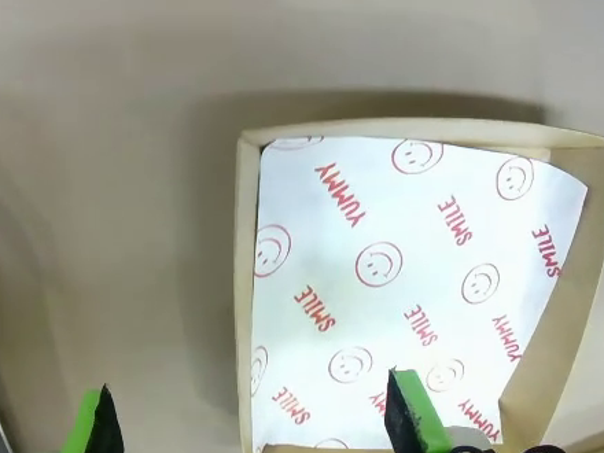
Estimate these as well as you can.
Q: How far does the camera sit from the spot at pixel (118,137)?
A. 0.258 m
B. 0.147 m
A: B.
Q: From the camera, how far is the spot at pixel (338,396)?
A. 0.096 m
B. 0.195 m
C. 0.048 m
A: B.
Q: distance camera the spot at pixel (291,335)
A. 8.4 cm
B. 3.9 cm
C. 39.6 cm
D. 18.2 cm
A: D.
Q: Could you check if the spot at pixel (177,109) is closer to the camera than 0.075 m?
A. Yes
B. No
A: B.
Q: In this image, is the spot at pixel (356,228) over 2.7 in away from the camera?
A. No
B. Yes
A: B.
